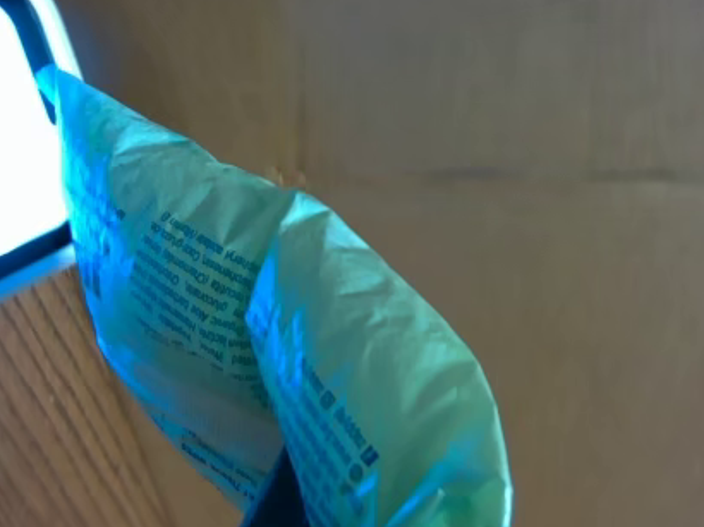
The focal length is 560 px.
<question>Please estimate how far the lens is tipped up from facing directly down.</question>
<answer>71°</answer>
